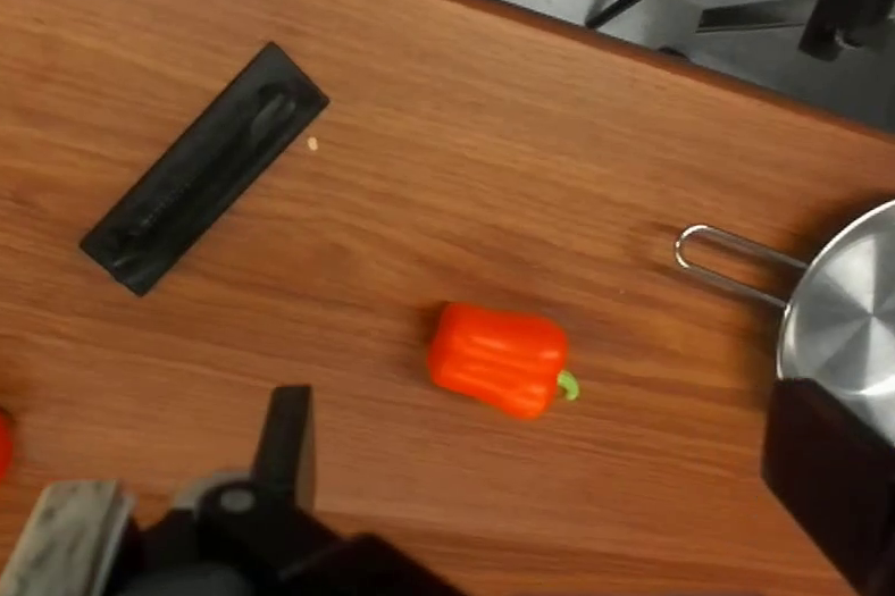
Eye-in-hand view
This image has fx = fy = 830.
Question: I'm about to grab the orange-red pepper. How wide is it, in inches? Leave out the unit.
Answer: 1.7

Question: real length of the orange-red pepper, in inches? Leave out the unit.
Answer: 2.7

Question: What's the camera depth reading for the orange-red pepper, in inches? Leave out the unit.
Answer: 14.4

